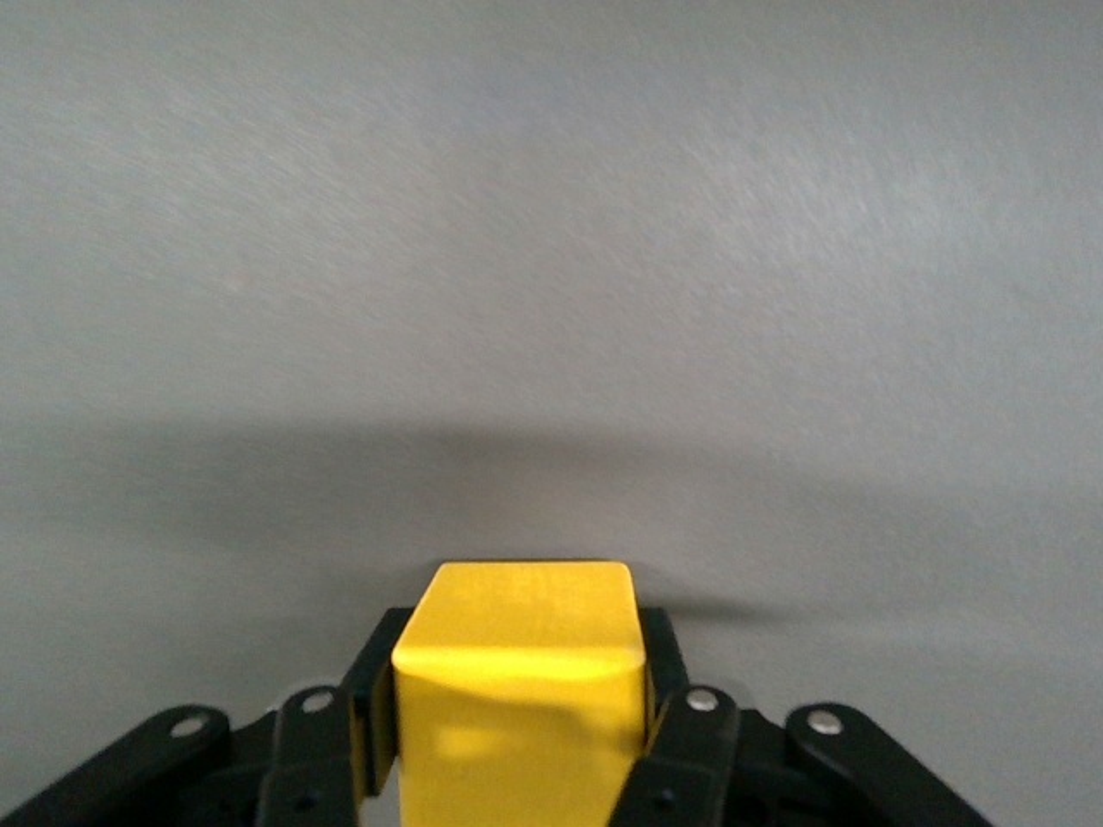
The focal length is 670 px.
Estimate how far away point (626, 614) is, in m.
0.145
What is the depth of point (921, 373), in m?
0.174
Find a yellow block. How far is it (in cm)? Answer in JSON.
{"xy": [519, 655], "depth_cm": 12.8}
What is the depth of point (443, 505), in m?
0.180
